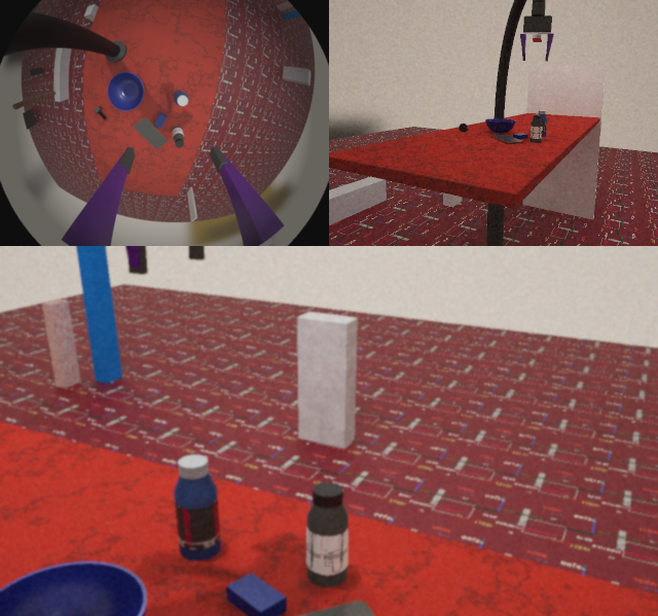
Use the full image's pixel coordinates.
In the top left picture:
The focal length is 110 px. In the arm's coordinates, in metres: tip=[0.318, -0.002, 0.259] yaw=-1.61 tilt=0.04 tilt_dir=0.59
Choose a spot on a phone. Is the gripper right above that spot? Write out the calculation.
Phone: at (150, 133)
Going straight down, the gripper lands at: (168, 99)
Gap right in the picture ~ -0.073 m
Gap up in the picture ~ -0.140 m
Picture right, in the arm's axes = (cos(yaw), sin(yaw)) = (cos(-1.61), sin(-1.61)) = (-0.039, -0.999)
Picture up, in the arm's axes = (-sin(yaw), cos(yaw)) = (0.999, -0.039)
Move = gap right * picture right + gap up * picture up = -0.073 * (-0.039, -0.999) + (-0.140) * (0.999, -0.039) = (-0.137, 0.078) m
Target = tip + move = (0.318, -0.002) + (-0.137, 0.078) = (0.181, 0.076) m
Length of the move = sqrt((-0.137)**2 + 0.078**2) = 0.158 m
Lined up (within 0.02 m)? 0.158 >= 0.02, so no
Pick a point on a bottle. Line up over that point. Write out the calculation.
Bottle: at (181, 98)
Going straight down, the gripper lands at: (168, 99)
Gap right in the picture ~ 0.033 m
Gap up in the picture ~ 0.022 m
Picture right, in the arm's axes = (cos(yaw), sin(yaw)) = (cos(-1.61), sin(-1.61)) = (-0.039, -0.999)
Picture up, in the arm's axes = (-sin(yaw), cos(yaw)) = (0.999, -0.039)
Move = gap right * picture right + gap up * picture up = 0.033 * (-0.039, -0.999) + 0.022 * (0.999, -0.039) = (0.021, -0.034) m
Target = tip + move = (0.318, -0.002) + (0.021, -0.034) = (0.339, -0.036) m
Length of the move = sqrt(0.021**2 + (-0.034)**2) = 0.040 m
Lined up already (within 0.02 m)? 0.040 >= 0.02, so no
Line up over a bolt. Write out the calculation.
Bolt: at (100, 113)
Going straight down, the gripper lands at: (168, 99)
Gap right in the picture ~ -0.287 m
Gap up in the picture ~ -0.048 m
Picture right, in the arm's axes = (cos(yaw), sin(yaw)) = (cos(-1.61), sin(-1.61)) = (-0.039, -0.999)
Picture up, in the arm's axes = (-sin(yaw), cos(yaw)) = (0.999, -0.039)
Move = gap right * picture right + gap up * picture up = -0.287 * (-0.039, -0.999) + (-0.048) * (0.999, -0.039) = (-0.037, 0.289) m
Target = tip + move = (0.318, -0.002) + (-0.037, 0.289) = (0.281, 0.287) m
Length of the move = sqrt((-0.037)**2 + 0.289**2) = 0.291 m
Lined up already (within 0.02 m)? 0.291 >= 0.02, so no
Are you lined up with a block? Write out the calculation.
Block: at (160, 120)
Going straight down, the gripper lands at: (168, 99)
Gap right in the picture ~ -0.030 m
Gap up in the picture ~ -0.078 m
Picture right, in the arm's axes = (cos(yaw), sin(yaw)) = (cos(-1.61), sin(-1.61)) = (-0.039, -0.999)
Picture up, in the arm's axes = (-sin(yaw), cos(yaw)) = (0.999, -0.039)
Move = gap right * picture right + gap up * picture up = -0.030 * (-0.039, -0.999) + (-0.078) * (0.999, -0.039) = (-0.077, 0.033) m
Target = tip + move = (0.318, -0.002) + (-0.077, 0.033) = (0.241, 0.031) m
Length of the move = sqrt((-0.077)**2 + 0.033**2) = 0.084 m
Lined up (within 0.02 m)? 0.084 >= 0.02, so no
